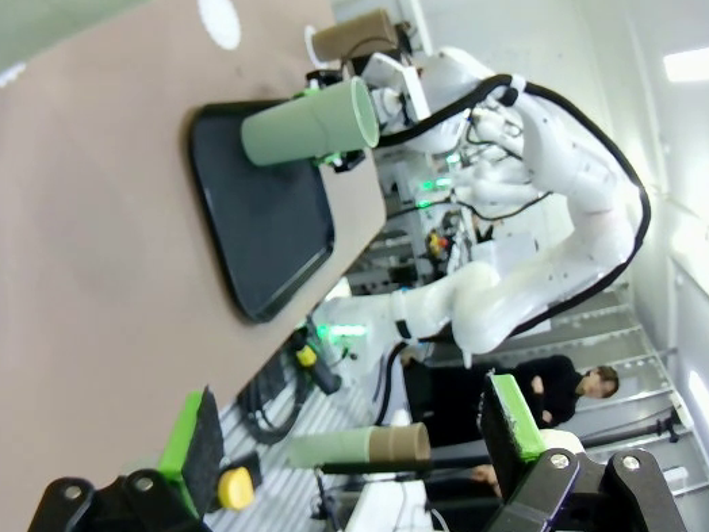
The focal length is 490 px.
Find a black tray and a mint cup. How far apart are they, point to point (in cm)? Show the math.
Black tray: pixel (268, 214), depth ≈ 65.1 cm
Mint cup: pixel (329, 121), depth ≈ 56.4 cm
Difference in the image plane ≈ 13.2 cm
Depth difference = 65.1 - 56.4 = 8.7 cm
Total distance = √(difference in the image plane² + depth difference²) = √(13.2² + 8.7²) = 15.8 cm
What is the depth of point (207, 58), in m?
0.579
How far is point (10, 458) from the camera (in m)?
0.256
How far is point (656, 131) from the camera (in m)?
3.356
